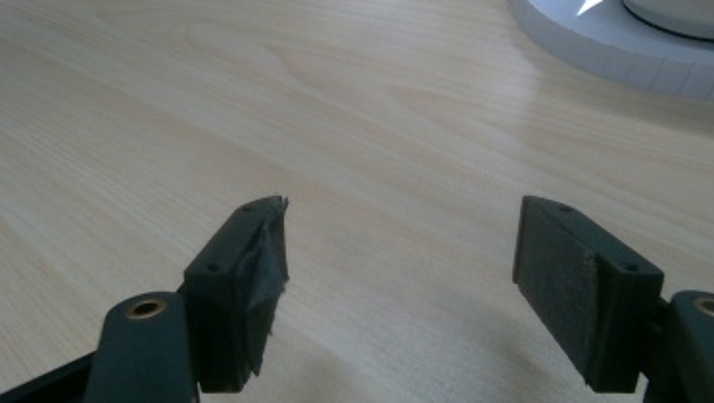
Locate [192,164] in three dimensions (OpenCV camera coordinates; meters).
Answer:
(-0.073, -0.017, 0.186)

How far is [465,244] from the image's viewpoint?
142 mm

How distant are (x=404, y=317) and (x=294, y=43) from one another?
0.179 m

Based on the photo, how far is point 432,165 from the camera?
0.546 ft

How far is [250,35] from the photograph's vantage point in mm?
255

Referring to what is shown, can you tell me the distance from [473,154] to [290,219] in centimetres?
7.7

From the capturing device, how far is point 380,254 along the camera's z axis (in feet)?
0.471

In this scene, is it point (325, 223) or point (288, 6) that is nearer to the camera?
point (325, 223)

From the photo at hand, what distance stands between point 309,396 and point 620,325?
0.082m

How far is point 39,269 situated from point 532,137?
19.9cm

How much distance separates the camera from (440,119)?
0.184m

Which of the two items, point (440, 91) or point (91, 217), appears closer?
point (91, 217)

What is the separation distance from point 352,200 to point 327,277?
0.111 feet

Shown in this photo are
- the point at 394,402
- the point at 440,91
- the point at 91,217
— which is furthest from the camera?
the point at 440,91

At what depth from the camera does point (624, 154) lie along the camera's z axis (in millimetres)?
158

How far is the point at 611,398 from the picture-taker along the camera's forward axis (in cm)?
10.3

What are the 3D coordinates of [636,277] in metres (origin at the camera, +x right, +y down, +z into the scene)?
(0.045, 0.012, 0.066)

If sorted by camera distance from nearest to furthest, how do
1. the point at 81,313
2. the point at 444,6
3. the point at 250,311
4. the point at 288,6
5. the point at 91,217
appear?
the point at 250,311 → the point at 81,313 → the point at 91,217 → the point at 444,6 → the point at 288,6

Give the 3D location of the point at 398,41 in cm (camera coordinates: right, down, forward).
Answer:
(2.3, -8.9, 22.9)

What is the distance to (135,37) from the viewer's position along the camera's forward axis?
10.77 inches

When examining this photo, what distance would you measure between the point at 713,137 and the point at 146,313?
7.78 inches

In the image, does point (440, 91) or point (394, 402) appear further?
point (440, 91)

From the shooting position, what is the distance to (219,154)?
18.7 centimetres
